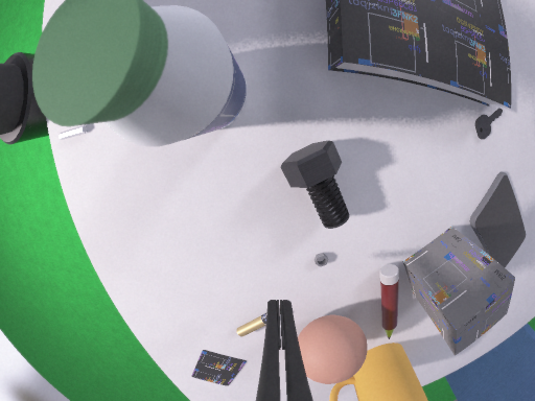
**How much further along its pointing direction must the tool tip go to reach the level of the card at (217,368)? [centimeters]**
~4.4cm

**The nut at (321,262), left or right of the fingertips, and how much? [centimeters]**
right: 3.6cm

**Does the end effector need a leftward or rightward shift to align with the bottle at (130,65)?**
left

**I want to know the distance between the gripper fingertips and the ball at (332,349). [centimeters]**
~7.2cm

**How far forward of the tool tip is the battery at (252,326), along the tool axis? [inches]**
~1.5in

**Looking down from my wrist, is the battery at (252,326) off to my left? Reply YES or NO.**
YES

